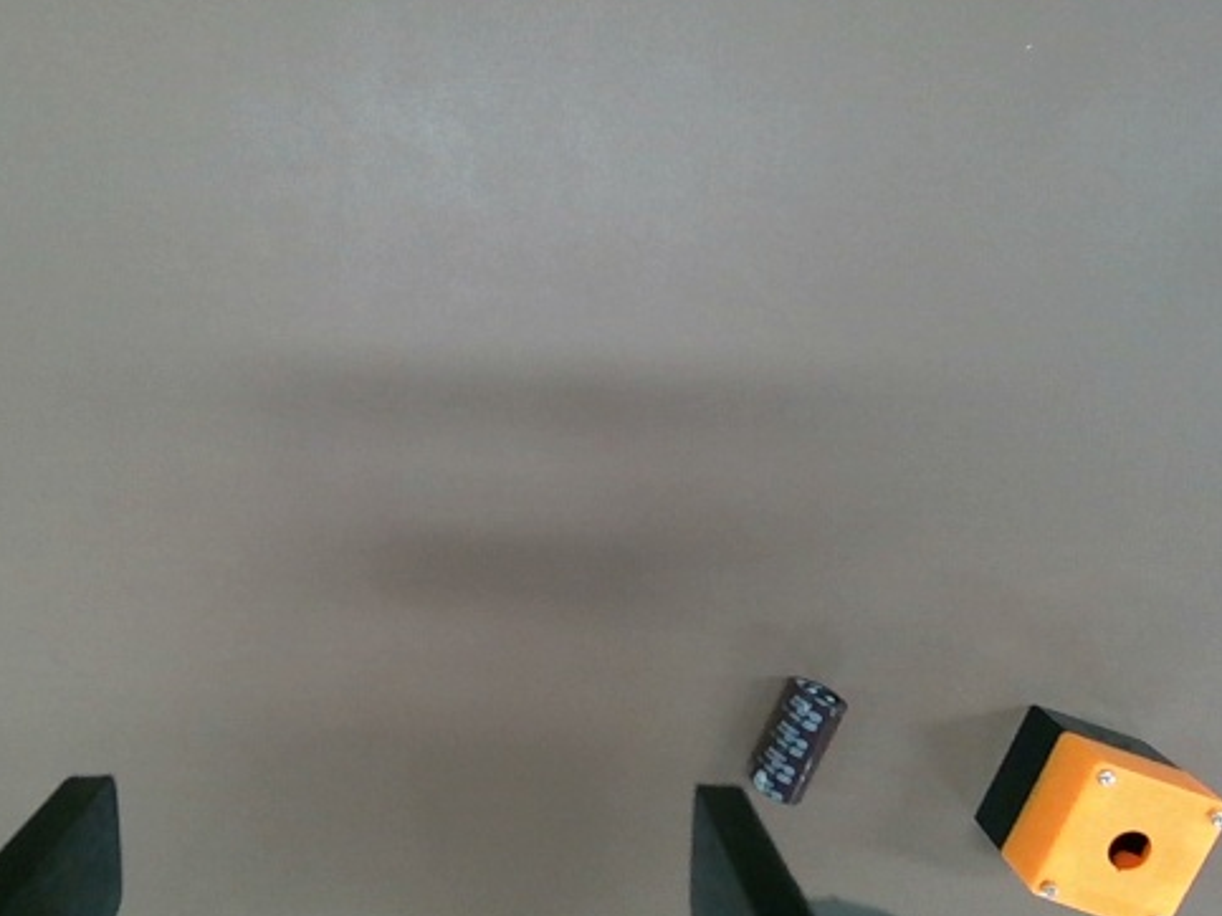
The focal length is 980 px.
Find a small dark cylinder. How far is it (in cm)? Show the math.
Position in the image: (805, 740)
Edges: (766, 794), (821, 683)
Span in the image = √((821 - 766)² + (794 - 683)²) = 124 px
True span ≈ 6.6 cm
Depth = focal length × true span / span in the image = 980 × 6.6 / 124 = 52.2 cm
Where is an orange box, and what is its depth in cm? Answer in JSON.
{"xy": [1106, 821], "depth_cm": 48.0}
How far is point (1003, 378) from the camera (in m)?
0.496
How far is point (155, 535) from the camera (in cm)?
53.0
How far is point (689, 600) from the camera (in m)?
0.527
